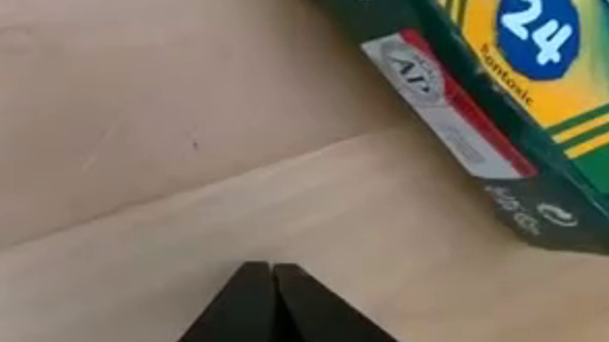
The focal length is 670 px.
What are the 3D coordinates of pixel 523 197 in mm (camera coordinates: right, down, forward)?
(32, 4, 108)

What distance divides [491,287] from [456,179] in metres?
0.020

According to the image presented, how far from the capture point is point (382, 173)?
4.61 inches

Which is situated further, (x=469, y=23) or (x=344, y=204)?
(x=344, y=204)

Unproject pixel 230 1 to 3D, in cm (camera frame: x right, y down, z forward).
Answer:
(-1.2, -2.7, 10.6)

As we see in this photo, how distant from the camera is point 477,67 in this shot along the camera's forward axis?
93 mm

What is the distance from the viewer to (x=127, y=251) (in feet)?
0.332

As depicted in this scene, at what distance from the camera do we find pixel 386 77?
0.108 meters

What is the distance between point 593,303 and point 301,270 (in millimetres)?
61

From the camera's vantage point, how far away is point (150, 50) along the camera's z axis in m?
0.102

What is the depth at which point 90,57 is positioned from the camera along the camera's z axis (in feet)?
0.322

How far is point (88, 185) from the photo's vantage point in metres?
0.099

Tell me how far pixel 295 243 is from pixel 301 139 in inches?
0.67

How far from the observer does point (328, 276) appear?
114 millimetres

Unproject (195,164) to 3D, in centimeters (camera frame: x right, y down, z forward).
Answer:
(-1.7, -0.1, 10.5)

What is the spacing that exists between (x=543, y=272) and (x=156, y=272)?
0.070m

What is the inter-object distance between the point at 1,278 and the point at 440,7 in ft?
0.238

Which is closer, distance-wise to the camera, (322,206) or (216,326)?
(216,326)

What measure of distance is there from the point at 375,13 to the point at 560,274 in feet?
0.206

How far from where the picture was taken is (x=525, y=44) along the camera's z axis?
0.095 m

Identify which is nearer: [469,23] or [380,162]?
[469,23]
